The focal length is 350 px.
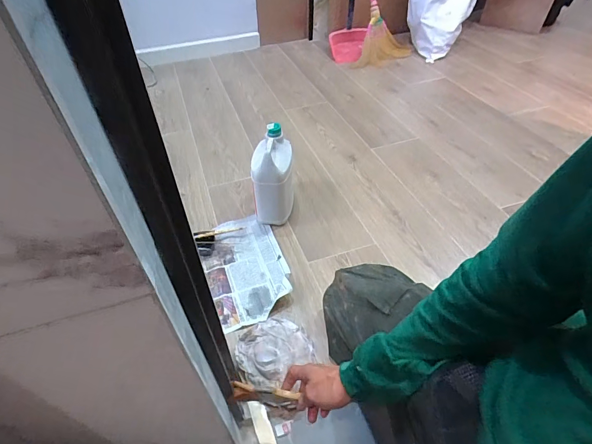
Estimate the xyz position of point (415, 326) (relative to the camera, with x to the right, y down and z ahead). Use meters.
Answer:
(0.149, 0.131, 0.452)

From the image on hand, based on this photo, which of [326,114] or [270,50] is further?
[270,50]

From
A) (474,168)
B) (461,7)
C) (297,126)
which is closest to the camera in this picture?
(474,168)

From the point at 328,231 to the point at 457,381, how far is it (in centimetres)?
66.8

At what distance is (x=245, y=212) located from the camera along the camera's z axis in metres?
1.15

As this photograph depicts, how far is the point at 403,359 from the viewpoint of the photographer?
45.4 centimetres

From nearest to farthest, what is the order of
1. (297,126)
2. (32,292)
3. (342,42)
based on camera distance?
(32,292)
(297,126)
(342,42)

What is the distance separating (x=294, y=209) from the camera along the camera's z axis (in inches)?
43.59

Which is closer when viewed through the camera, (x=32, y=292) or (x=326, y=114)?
(x=32, y=292)

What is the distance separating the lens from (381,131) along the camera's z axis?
1.46 meters

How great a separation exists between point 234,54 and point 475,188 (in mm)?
1685

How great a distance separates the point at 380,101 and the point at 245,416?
4.779 ft

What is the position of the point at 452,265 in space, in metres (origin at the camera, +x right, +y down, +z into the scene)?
(0.411, 0.115, 0.950)

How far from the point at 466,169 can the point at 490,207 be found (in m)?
0.20

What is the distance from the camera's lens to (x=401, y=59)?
2067 mm

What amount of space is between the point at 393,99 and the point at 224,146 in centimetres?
86.8

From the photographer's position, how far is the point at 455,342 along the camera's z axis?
43.2 cm

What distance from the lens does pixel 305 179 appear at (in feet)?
4.01

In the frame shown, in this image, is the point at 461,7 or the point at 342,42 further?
the point at 342,42

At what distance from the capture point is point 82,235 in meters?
0.20

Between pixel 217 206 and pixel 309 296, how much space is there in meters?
0.45

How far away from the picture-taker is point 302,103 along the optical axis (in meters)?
1.68

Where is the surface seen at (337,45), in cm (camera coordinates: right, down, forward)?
(27.3, -117.7, 232.8)
